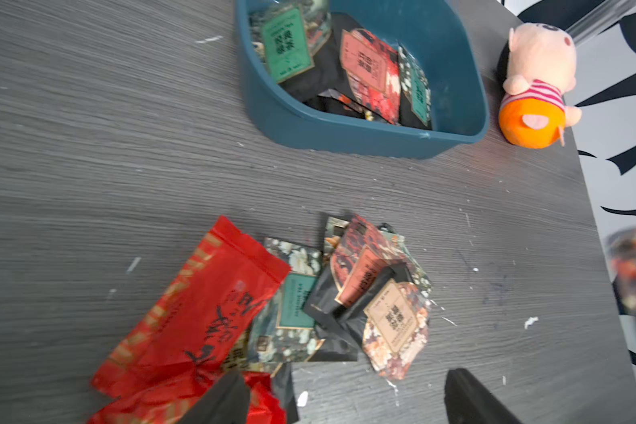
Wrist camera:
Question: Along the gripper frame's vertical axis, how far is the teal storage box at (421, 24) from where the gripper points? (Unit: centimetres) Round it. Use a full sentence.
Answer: The TCP, moving up or down in the gripper frame to center on the teal storage box at (421, 24), needs to go 15 cm up.

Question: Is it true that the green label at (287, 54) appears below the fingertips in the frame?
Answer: No.

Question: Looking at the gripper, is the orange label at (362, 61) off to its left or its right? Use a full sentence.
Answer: Horizontally, the orange label at (362, 61) is offset from the gripper to the right.

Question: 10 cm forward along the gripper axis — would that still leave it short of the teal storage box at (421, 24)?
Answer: Yes

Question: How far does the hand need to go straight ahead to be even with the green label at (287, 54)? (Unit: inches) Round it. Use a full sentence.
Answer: The green label at (287, 54) lies ahead of the gripper tips, along the gripper axis, by 7 in.

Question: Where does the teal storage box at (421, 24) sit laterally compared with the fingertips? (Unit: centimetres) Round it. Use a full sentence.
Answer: Seen from the wrist camera, the teal storage box at (421, 24) is offset from the fingertips by 9 cm to the right.

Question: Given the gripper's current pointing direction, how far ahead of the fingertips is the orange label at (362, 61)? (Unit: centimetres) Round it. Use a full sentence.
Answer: Ignoring sideways offset, the orange label at (362, 61) is ahead of the fingertips along the tool axis by 21 cm.

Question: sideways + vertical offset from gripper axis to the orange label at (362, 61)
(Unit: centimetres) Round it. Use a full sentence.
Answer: To center the orange label at (362, 61) on the tool axis, the gripper moves 2 cm to the right and 11 cm up.

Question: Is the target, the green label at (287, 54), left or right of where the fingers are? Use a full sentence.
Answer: With respect to the fingers, the green label at (287, 54) is located on the left.

